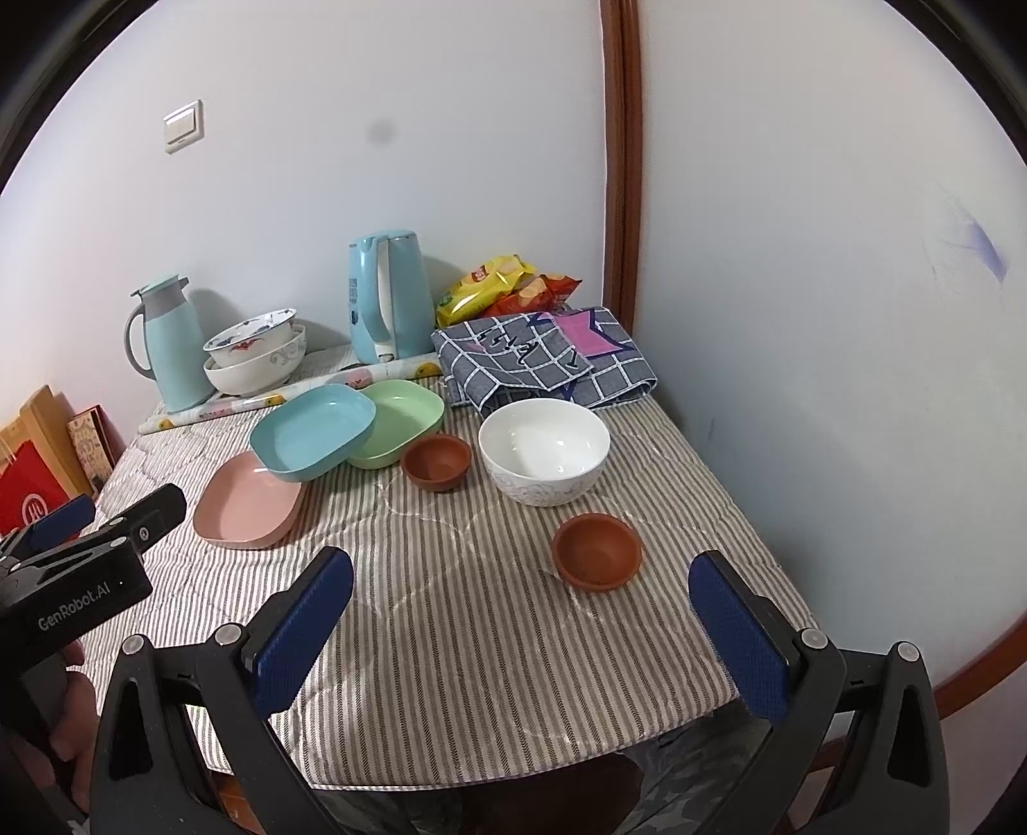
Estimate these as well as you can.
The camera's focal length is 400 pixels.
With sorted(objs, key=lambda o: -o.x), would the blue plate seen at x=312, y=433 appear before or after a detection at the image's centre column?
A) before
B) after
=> B
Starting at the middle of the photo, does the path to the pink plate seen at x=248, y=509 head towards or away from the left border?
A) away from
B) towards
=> B
